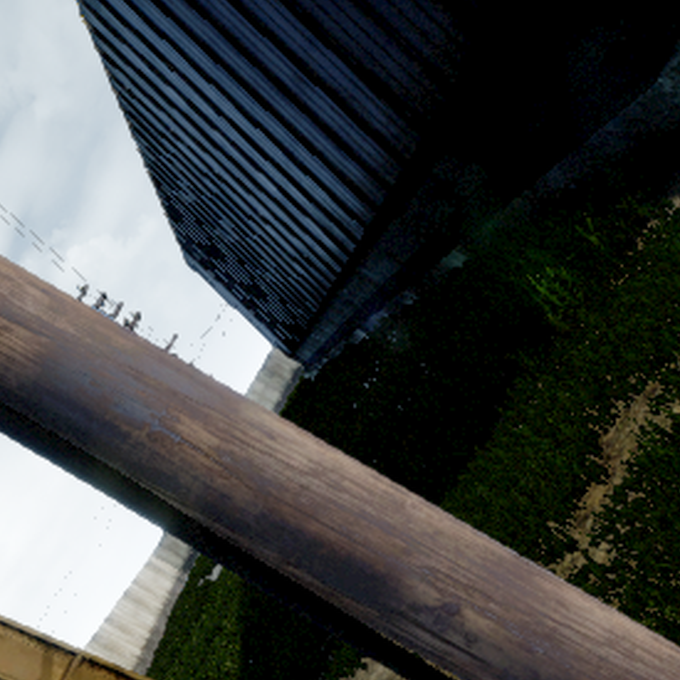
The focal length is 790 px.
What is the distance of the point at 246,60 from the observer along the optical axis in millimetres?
14903

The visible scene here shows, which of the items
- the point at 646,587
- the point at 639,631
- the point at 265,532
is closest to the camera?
the point at 265,532

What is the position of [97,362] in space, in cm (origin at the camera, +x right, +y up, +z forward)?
(-35, -3, 112)

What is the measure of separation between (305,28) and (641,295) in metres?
7.34

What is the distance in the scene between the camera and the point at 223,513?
1.12 metres

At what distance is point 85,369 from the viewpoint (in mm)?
1108

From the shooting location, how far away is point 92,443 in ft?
3.66

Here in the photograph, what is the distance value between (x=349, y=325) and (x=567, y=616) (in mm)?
28313

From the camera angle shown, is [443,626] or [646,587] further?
[646,587]

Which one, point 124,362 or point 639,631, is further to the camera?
point 639,631

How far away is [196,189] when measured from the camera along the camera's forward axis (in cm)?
2870

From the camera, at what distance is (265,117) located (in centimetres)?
1668

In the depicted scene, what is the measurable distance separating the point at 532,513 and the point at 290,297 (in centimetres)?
2755

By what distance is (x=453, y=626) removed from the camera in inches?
44.6

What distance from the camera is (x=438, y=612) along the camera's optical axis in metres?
1.13

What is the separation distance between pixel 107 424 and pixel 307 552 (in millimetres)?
340

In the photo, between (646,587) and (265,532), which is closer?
(265,532)

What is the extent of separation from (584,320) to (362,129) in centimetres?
687

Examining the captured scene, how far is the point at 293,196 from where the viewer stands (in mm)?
20069

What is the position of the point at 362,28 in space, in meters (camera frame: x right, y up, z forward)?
(0.27, 4.09, 10.71)

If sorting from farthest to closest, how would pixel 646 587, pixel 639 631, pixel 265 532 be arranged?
pixel 646 587 > pixel 639 631 > pixel 265 532

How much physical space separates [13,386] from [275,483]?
396 mm

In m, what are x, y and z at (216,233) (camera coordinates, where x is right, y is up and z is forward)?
(-5.41, 4.50, 34.39)
